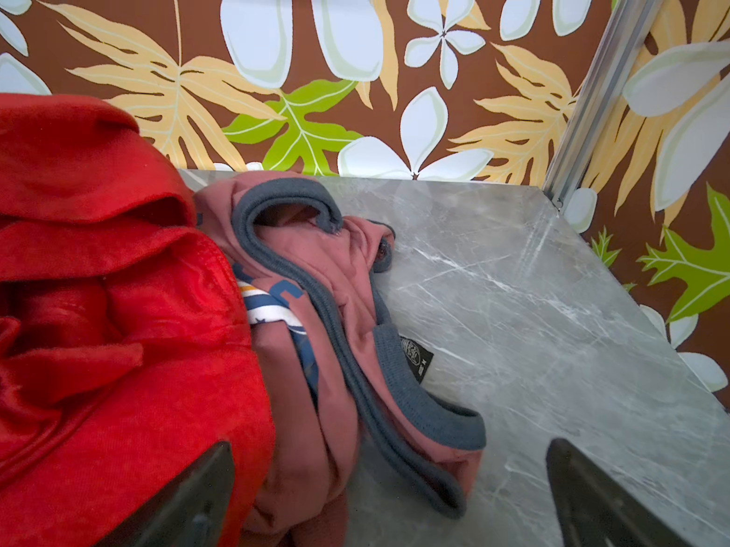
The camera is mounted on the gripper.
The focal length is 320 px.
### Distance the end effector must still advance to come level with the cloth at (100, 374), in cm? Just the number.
1.7

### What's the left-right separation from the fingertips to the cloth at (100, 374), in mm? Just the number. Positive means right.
-91

